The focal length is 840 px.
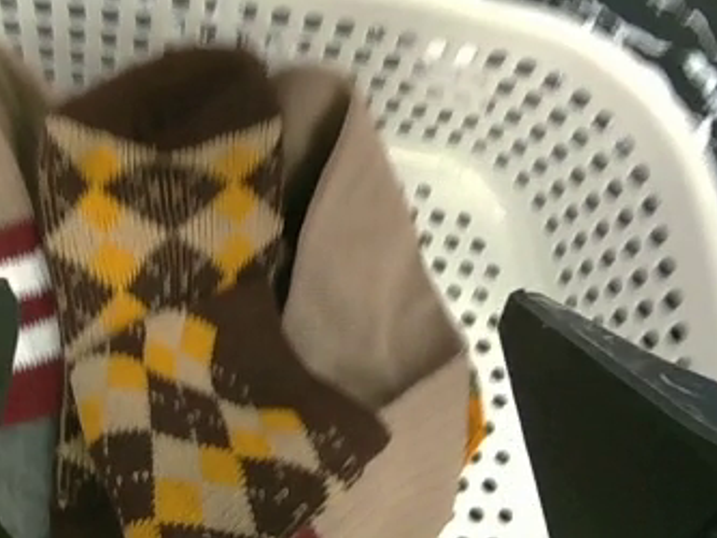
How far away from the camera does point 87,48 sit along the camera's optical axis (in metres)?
0.29

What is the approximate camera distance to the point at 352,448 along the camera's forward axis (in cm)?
23.4

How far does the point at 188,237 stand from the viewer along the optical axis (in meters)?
0.25

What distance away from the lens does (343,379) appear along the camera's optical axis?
28.8 cm

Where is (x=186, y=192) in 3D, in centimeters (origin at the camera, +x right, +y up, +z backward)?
(-5.2, 2.3, -25.0)

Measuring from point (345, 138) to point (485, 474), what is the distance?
146 millimetres

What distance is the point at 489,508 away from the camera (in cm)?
32.7

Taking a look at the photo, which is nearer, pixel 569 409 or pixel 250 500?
pixel 569 409

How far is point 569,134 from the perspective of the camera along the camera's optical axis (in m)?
0.33

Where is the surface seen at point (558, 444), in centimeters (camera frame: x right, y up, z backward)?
(2.9, -2.5, -12.8)

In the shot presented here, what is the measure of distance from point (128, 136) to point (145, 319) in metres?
0.05

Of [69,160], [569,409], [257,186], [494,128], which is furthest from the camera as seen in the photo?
[494,128]

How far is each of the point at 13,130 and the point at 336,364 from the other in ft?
0.43

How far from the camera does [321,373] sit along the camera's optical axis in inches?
11.25

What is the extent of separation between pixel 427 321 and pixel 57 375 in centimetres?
13.3

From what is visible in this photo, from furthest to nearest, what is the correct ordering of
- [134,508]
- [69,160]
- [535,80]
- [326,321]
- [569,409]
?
1. [535,80]
2. [326,321]
3. [69,160]
4. [134,508]
5. [569,409]

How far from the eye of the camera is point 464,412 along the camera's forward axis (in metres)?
0.29

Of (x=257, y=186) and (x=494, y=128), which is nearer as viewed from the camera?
(x=257, y=186)

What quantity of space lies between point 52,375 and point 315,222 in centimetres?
9.2

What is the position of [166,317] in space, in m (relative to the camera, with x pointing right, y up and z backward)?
(-0.056, -0.014, -0.244)

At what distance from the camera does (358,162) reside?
0.890ft

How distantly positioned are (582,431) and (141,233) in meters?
0.16

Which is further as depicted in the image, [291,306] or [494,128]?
[494,128]
